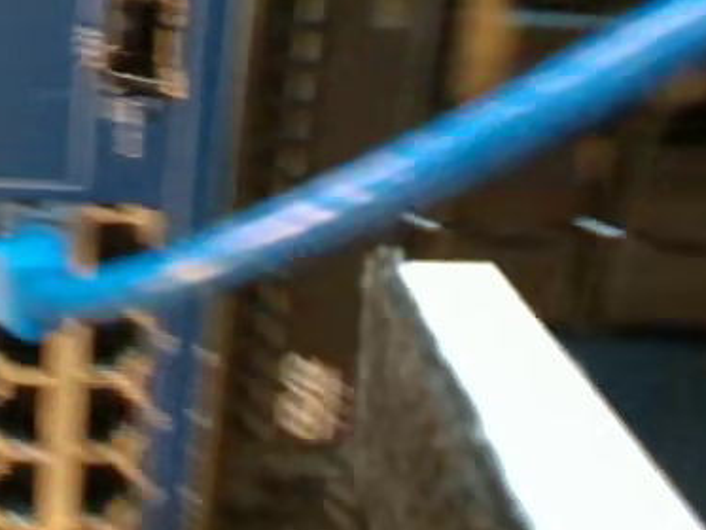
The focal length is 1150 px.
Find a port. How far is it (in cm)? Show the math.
Position in the image: (144, 17)
Edge pixels: (106, 40), (182, 45)
Apparent span = √((182 - 106)² + (45 - 40)²) = 76 px
Physical span ≈ 1.1 cm
Distance = focal length × physical span / apparent span = 1150 × 1.1 / 76 = 16.6 cm
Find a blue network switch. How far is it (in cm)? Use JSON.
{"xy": [93, 27], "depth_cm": 17.1}
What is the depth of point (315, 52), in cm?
16.4
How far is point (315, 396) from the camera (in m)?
0.183
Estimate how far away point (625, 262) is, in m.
0.181
